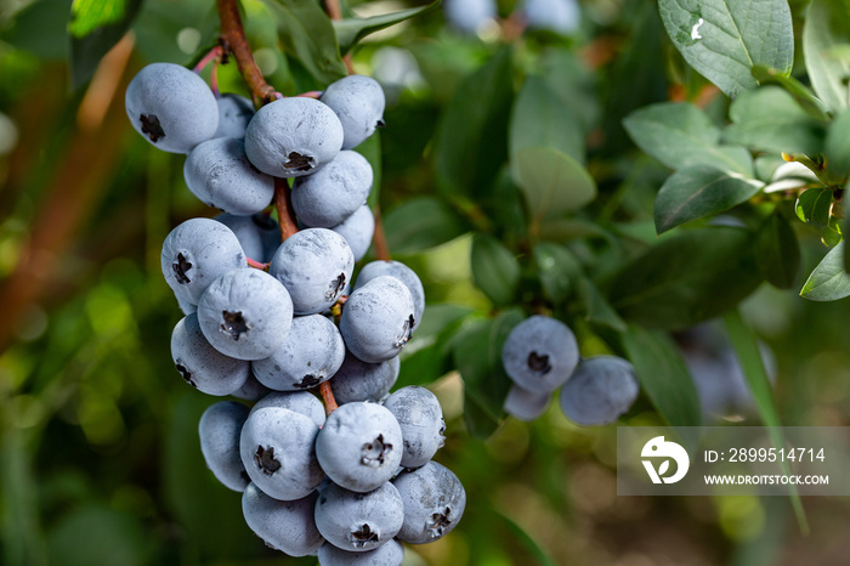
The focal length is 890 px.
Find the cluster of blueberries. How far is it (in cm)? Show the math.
Pixel: (564, 369)
Endpoints: (502, 349), (632, 403)
Size in pixels = sqrt((632 - 502)^2 + (403 - 349)^2) = 141 px
Physical size ≈ 3.0 cm
Distance from the camera = focal length * physical size / size in pixels = 890 * 3.0 / 141 = 18.9 cm
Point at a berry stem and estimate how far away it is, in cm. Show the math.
Pixel: (284, 209)
Endpoints: (279, 177), (288, 237)
Size in pixels = sqrt((288 - 279)^2 + (237 - 177)^2) = 61 px
Physical size ≈ 1.0 cm
Distance from the camera = focal length * physical size / size in pixels = 890 * 1.0 / 61 = 14.6 cm
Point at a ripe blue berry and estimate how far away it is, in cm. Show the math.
Pixel: (599, 390)
Endpoints: (564, 413), (633, 368)
Size in pixels = sqrt((633 - 564)^2 + (413 - 368)^2) = 82 px
Physical size ≈ 1.8 cm
Distance from the camera = focal length * physical size / size in pixels = 890 * 1.8 / 82 = 19.5 cm
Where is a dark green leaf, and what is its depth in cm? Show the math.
Pixel: (476, 129)
Endpoints: (457, 193), (502, 49)
Size in pixels = sqrt((502 - 457)^2 + (193 - 49)^2) = 151 px
Physical size ≈ 3.8 cm
Distance from the camera = focal length * physical size / size in pixels = 890 * 3.8 / 151 = 22.4 cm
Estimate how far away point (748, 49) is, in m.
0.157
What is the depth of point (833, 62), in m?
0.165
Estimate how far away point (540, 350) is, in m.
0.183
